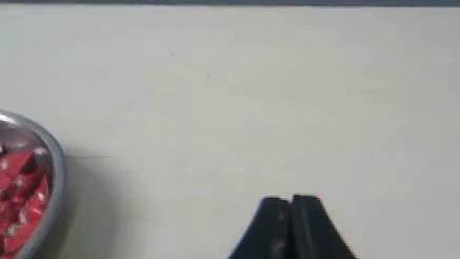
- Between the red candy at 3,187 and the image centre, which has the larger pixel x-coordinate, the centre or the object?
- The centre
- Which way must the camera pan, right or left, for the red candy at 3,187 to arrive at the middle of the frame?
- Left
